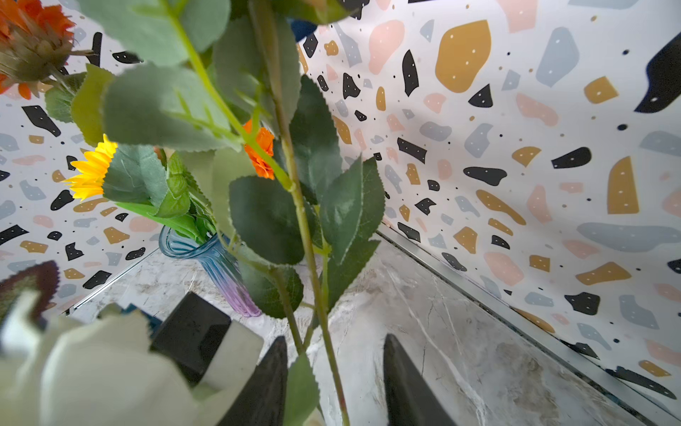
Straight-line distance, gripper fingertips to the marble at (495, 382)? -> 371 mm.
